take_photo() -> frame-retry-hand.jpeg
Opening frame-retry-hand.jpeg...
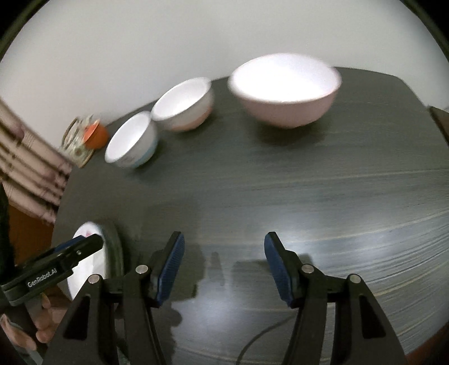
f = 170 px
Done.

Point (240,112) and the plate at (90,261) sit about 39.2 cm from each other.
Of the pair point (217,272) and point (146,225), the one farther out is point (146,225).
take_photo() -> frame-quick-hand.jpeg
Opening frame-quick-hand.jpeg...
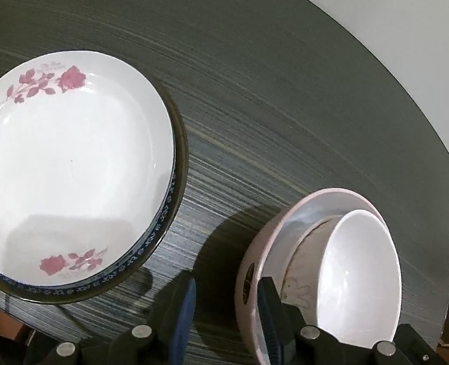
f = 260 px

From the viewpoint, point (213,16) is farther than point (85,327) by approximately 12.1 cm.
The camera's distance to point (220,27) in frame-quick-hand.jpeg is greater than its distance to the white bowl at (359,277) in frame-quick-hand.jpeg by 10.5 cm.
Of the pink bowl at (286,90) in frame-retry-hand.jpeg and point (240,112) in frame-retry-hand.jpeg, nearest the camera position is the pink bowl at (286,90) in frame-retry-hand.jpeg.
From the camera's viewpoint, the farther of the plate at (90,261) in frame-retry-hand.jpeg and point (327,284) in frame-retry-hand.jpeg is the plate at (90,261) in frame-retry-hand.jpeg.
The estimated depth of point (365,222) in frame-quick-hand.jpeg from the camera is 14.3 cm.
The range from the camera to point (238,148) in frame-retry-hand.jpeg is 25.0 cm.
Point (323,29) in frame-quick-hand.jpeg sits 35.1 cm from the camera.
